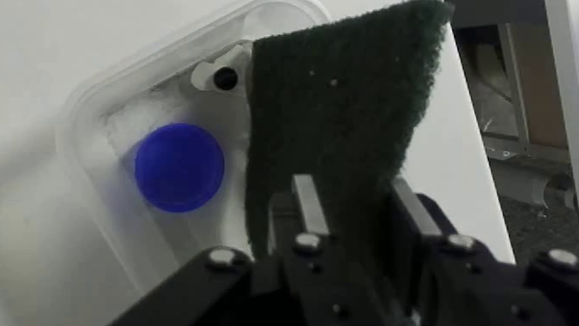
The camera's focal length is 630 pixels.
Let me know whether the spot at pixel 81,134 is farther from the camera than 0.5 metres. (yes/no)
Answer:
No.
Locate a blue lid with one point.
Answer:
181,166
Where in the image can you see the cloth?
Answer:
337,93
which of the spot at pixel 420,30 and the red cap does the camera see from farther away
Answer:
I don't see the red cap anywhere in the frame.
